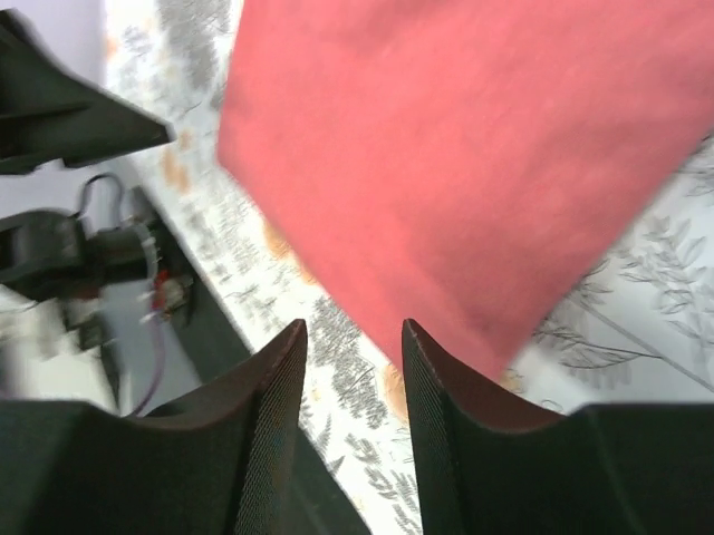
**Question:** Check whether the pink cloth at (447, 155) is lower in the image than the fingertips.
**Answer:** No.

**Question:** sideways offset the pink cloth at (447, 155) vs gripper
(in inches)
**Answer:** Right by 1.5 inches.

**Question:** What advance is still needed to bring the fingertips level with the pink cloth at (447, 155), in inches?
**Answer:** 2.7 inches.

